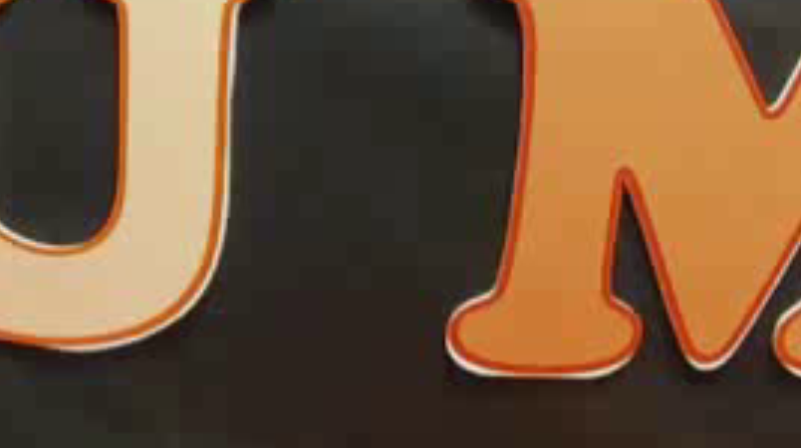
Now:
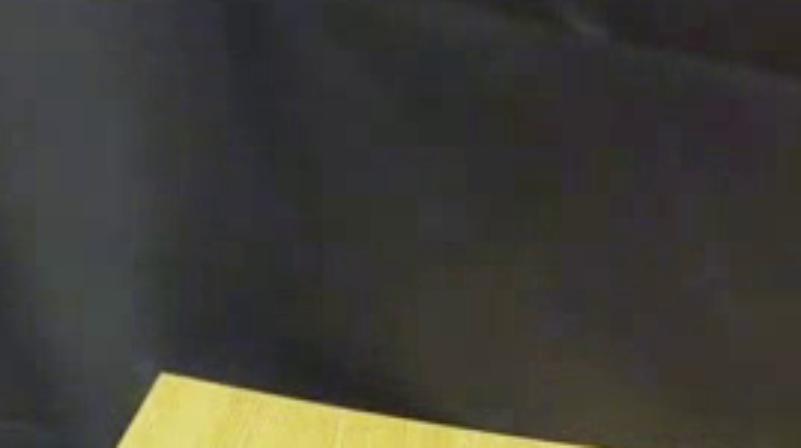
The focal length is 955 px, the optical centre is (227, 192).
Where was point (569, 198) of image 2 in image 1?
out of view
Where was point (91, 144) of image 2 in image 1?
out of view
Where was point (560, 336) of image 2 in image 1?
out of view
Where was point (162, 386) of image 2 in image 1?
out of view
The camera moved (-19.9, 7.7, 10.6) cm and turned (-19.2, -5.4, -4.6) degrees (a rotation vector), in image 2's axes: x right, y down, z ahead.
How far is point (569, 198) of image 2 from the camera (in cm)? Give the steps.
In image 1: out of view, so can't triangulate
Depth by eye ~ 60.3 cm
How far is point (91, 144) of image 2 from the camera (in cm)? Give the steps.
In image 1: out of view, so can't triangulate
Depth by eye ~ 62.8 cm
